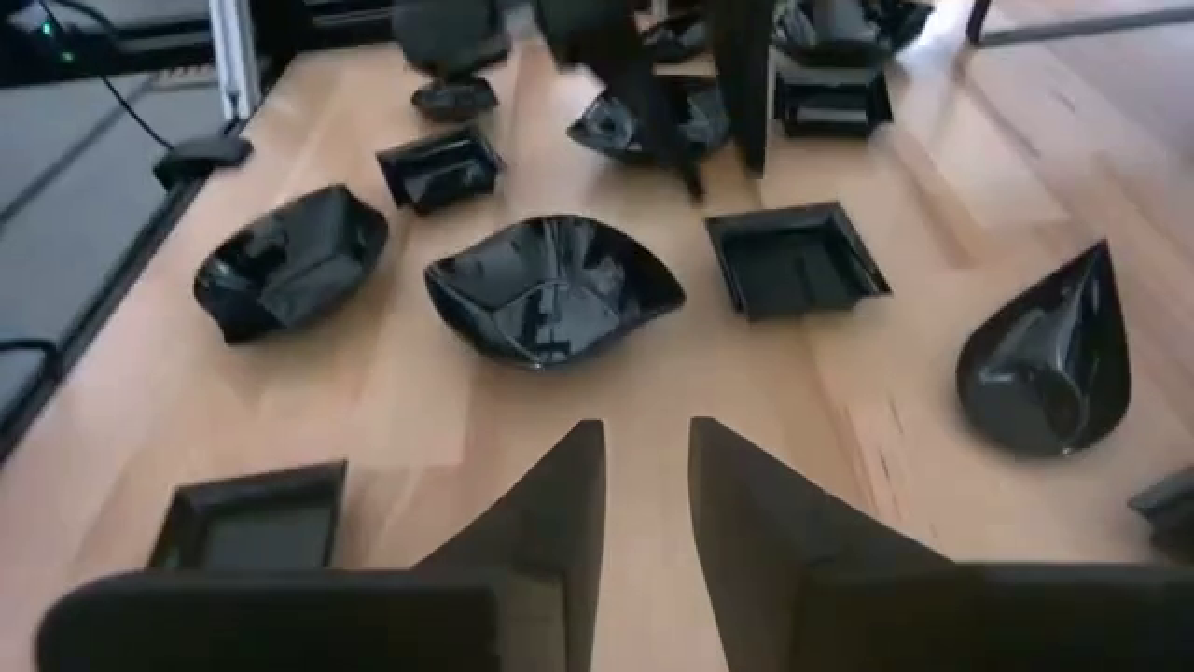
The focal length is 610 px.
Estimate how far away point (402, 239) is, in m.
0.318
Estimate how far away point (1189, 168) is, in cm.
29.0
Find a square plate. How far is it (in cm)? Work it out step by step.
Position in the image: (250, 521)
Edge pixels: (165, 521), (338, 514)
Apparent size = sqrt((338 - 165)**2 + (521 - 514)**2) = 173 px
True size ~ 6.2 cm
Depth = focal length * true size / apparent size = 610 * 6.2 / 173 = 21.9 cm
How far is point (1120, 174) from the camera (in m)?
0.293
